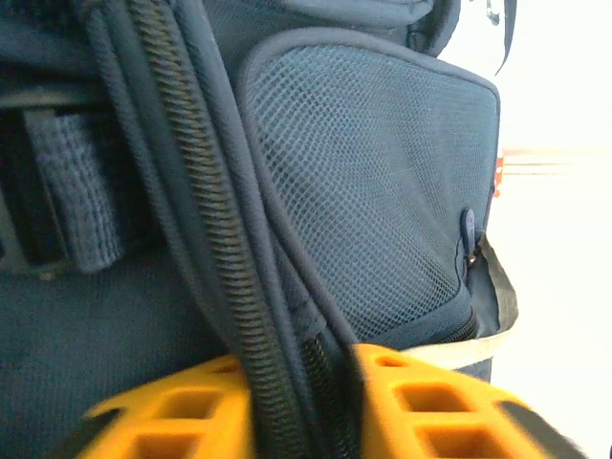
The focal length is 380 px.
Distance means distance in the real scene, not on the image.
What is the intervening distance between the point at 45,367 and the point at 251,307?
0.149 feet

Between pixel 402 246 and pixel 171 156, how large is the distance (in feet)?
0.27

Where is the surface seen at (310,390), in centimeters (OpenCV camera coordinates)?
(0.2, 3.3, 7.6)

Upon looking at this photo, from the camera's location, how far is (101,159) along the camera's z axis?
0.07 m

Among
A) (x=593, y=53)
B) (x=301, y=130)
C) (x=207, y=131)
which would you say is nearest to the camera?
(x=207, y=131)

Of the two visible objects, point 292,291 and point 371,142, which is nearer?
point 292,291

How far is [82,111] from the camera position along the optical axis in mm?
71

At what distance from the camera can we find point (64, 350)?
77mm

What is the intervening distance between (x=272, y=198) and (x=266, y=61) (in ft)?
0.11

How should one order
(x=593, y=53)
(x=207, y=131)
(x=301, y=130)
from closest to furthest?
(x=207, y=131) < (x=301, y=130) < (x=593, y=53)

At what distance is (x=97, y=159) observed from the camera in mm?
71

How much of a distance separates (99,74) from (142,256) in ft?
0.12

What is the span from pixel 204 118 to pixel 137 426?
0.170ft

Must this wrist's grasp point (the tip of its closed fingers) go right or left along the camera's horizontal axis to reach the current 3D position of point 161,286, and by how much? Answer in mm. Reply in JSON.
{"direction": "left", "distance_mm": 34}

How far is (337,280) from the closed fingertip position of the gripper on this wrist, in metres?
0.02

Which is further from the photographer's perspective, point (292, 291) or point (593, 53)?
point (593, 53)

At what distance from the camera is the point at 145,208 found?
0.261 feet

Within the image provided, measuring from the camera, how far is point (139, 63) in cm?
6.2

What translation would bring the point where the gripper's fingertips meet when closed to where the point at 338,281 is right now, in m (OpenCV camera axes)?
(0.007, -0.021, 0.008)

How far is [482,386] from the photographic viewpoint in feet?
0.22

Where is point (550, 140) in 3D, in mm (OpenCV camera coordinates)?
(483, -175, 725)

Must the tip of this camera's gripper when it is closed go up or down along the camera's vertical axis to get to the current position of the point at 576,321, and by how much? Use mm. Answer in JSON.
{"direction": "down", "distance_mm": 121}

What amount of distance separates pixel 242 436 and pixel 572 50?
703mm

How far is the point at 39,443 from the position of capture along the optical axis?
7.6 centimetres

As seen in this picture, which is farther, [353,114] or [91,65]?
[353,114]

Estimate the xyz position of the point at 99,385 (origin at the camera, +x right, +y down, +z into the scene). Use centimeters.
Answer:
(-4.3, 3.3, 7.9)

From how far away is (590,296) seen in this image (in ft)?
2.07
